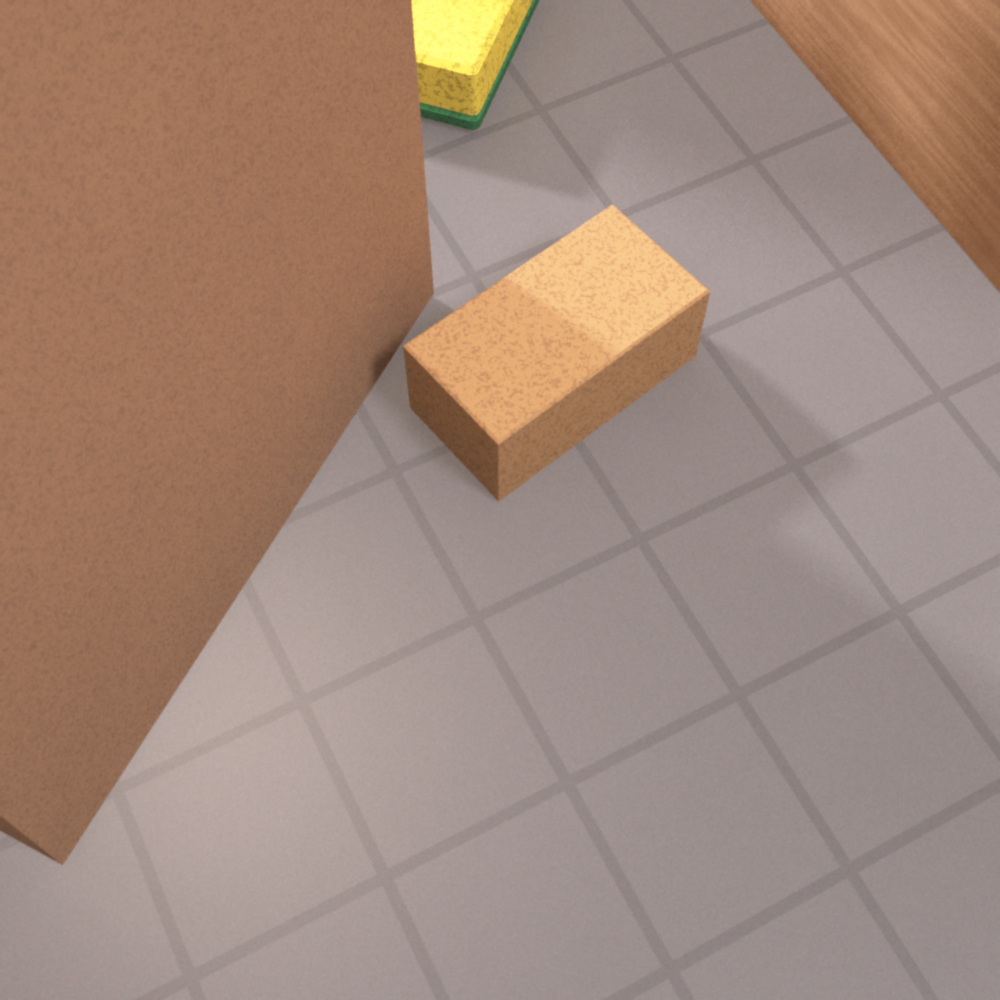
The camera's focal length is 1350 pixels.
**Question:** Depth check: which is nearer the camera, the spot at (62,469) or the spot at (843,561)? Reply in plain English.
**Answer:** For the spot at (62,469) versus the spot at (843,561), closer to the camera is the spot at (62,469).

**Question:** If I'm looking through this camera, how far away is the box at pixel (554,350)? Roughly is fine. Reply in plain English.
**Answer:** Measured from the camera, the box at pixel (554,350) is 377 mm away.

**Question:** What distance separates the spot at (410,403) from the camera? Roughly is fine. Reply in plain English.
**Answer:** From where the picture was taken, the spot at (410,403) is about 405 mm away.

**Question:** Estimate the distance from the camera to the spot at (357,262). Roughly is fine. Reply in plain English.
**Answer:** The camera's distance to the spot at (357,262) comes out to 359 mm.

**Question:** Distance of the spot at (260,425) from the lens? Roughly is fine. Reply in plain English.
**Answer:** The photo places the spot at (260,425) at a depth of 344 mm.

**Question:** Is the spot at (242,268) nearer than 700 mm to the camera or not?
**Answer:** Yes

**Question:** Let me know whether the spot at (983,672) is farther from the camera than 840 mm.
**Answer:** No

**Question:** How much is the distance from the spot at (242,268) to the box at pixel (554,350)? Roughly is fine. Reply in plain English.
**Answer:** The direct distance between the spot at (242,268) and the box at pixel (554,350) works out to 106 mm.

